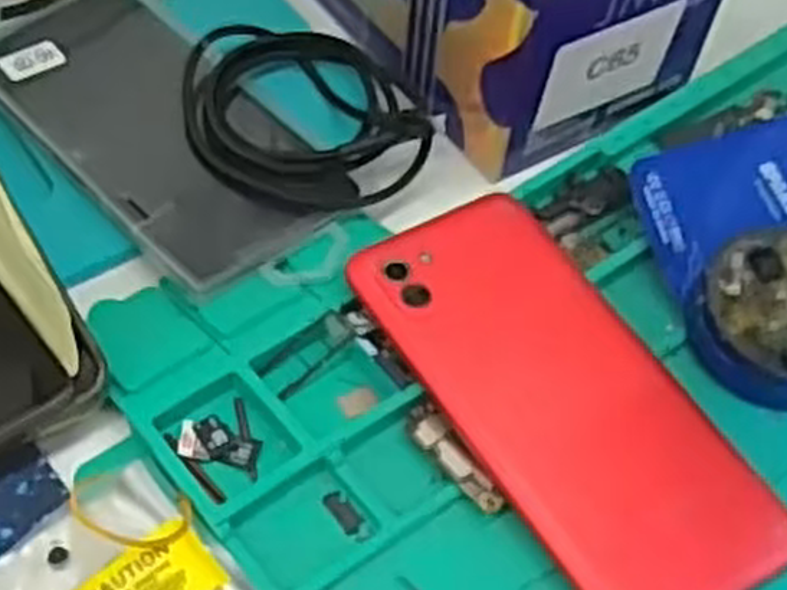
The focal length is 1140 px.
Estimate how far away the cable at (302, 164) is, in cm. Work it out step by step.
Edges: (183, 126), (435, 126)
Real span ≈ 9.7 cm
Span in pixels = 435 − 183 = 252 px
Distance = focal length × real span / span in pixels = 1140 × 9.7 / 252 = 43.9 cm
